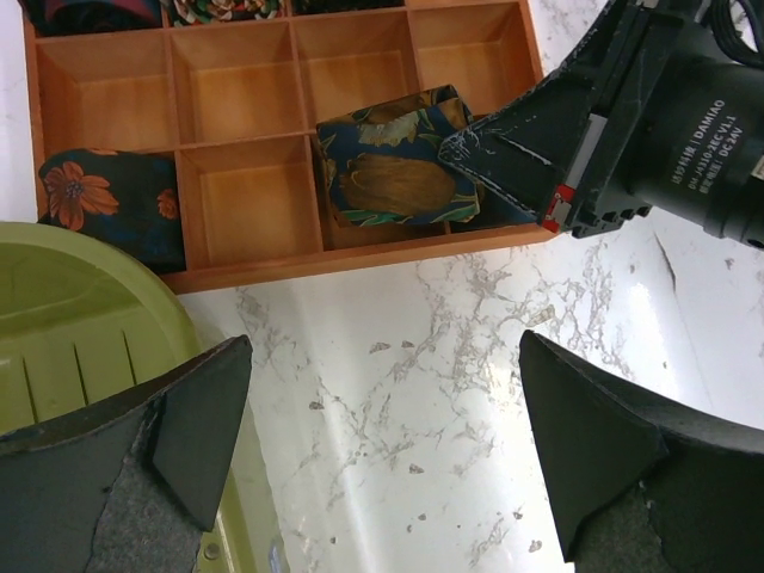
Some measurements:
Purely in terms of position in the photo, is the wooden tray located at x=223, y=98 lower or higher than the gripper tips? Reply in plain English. In the photo, the wooden tray located at x=223, y=98 appears higher than the gripper tips.
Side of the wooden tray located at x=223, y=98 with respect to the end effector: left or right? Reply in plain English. To reach the wooden tray located at x=223, y=98, the hand has to go left.
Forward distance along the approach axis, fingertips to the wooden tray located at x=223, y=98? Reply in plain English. Along where the gripper points, the separation between its tips and the wooden tray located at x=223, y=98 is 25.9 cm.
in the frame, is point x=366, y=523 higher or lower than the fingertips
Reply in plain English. Point x=366, y=523 is lower in the frame.
